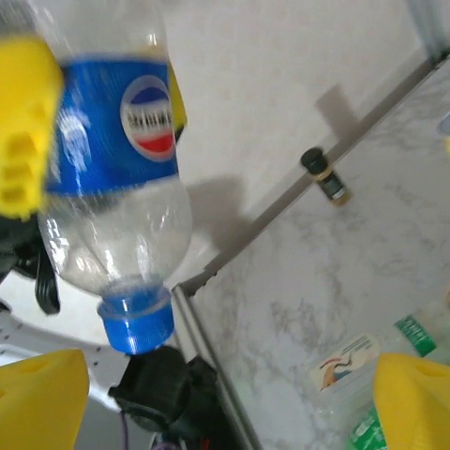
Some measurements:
Question: In your own frame, how far and which ways do you need to move to touch the blue-capped bottle at column 114, row 222?
Answer: 4.2 cm left / 1.9 cm up / 5.0 cm forward

